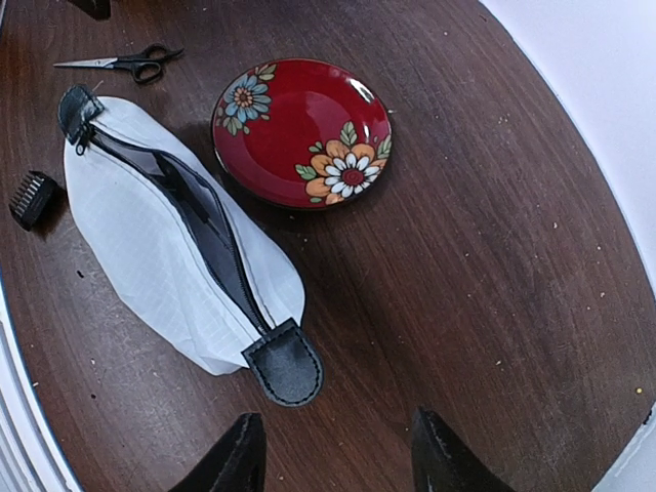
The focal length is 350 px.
Going by depth from the camera, is the pouch near <164, 236> the nearer one relative to the point at <308, 89>? True or false?
=> true
Of the point at <152, 82> and the point at <561, 210>, which sits deeper in the scene?
=> the point at <561, 210>
Find the depth of the point at <247, 435>.
=> 3.2 inches
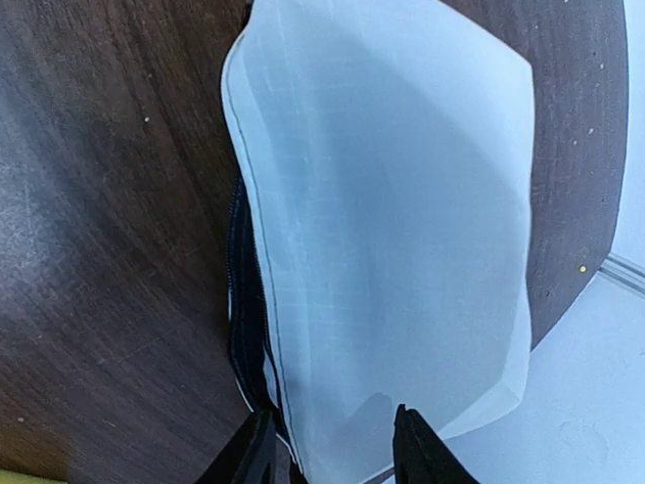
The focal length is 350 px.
Going by depth from the camera, is the point at <87, 230> the nearer one relative to the pouch near <386, 224>? True or false?
=> true
Find the depth of the point at <304, 392>.
=> 5.4 inches
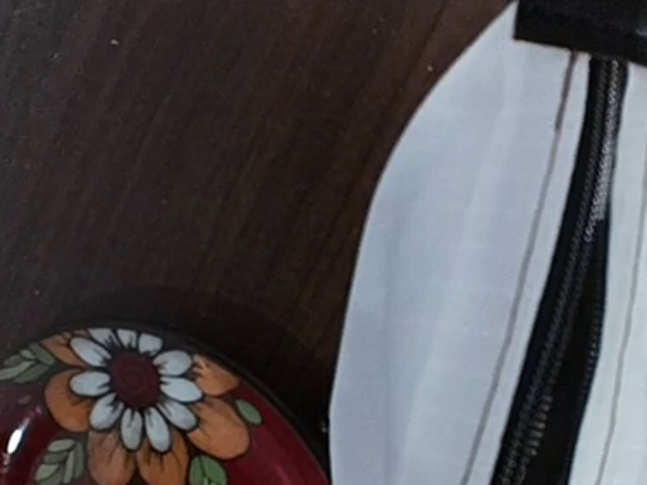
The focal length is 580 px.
Going by depth from the camera, is the point at <123, 413> the nearer one relative to the zip near <561, 315>? True or false?
=> false
Find the depth of the point at <632, 16>.
=> 2.6 inches
